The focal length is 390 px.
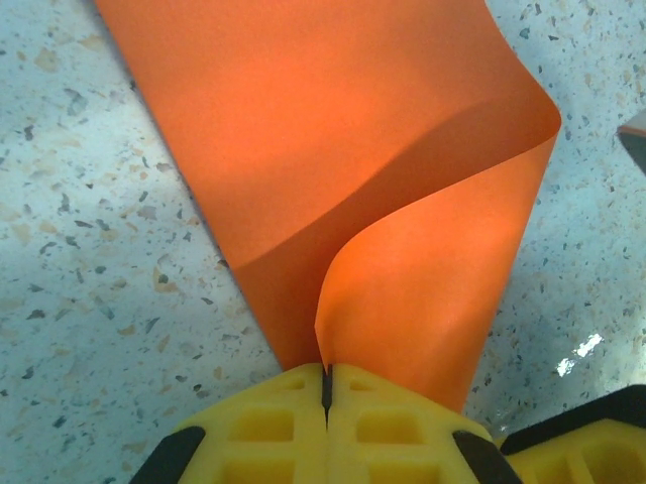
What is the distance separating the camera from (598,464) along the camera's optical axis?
0.275 ft

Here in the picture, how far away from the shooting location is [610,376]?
5.34 inches

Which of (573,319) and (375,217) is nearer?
(375,217)

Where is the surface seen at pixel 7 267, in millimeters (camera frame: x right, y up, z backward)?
(-59, -5, -72)

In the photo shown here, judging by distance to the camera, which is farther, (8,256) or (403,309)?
(403,309)

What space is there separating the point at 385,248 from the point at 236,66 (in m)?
0.054

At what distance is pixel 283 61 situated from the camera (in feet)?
0.293

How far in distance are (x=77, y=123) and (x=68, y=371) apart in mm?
49

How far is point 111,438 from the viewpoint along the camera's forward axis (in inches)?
3.11

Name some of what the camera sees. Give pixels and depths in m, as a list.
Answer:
- sheet (333, 151): 0.094 m

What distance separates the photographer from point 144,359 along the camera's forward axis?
8.1 centimetres

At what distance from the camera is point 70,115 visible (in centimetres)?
7.6

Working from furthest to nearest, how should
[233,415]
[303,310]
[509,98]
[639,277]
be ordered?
[639,277] > [509,98] > [303,310] > [233,415]

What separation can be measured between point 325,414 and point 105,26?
8.6cm

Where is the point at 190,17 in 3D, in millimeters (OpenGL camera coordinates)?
(-28, 47, -82)

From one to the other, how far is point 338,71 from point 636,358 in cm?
14.5

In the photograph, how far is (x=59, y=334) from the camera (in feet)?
0.248

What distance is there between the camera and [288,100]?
0.090m
